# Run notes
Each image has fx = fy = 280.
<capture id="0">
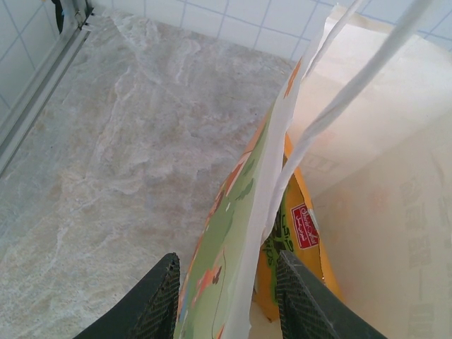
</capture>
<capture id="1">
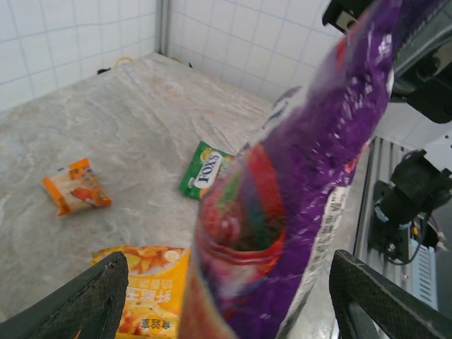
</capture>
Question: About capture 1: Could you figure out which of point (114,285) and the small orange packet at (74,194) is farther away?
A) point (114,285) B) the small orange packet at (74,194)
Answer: B) the small orange packet at (74,194)

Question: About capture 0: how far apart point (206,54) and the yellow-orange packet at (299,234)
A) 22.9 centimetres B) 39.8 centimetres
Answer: B) 39.8 centimetres

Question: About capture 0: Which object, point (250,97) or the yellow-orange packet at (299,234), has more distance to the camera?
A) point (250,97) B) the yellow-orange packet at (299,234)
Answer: A) point (250,97)

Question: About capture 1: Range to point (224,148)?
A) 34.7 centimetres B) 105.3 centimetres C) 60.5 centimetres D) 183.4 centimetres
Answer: C) 60.5 centimetres

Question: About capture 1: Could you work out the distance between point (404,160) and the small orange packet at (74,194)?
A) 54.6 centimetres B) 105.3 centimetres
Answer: A) 54.6 centimetres

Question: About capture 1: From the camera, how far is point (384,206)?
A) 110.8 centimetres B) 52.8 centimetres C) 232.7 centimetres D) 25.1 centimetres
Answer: B) 52.8 centimetres

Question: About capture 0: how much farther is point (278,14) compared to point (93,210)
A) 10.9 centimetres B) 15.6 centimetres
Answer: B) 15.6 centimetres

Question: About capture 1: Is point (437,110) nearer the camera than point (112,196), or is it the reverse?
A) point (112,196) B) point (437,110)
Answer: B) point (437,110)

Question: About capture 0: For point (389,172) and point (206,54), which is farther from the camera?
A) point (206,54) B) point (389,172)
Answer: A) point (206,54)

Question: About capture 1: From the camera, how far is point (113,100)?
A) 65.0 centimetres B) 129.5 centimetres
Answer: A) 65.0 centimetres

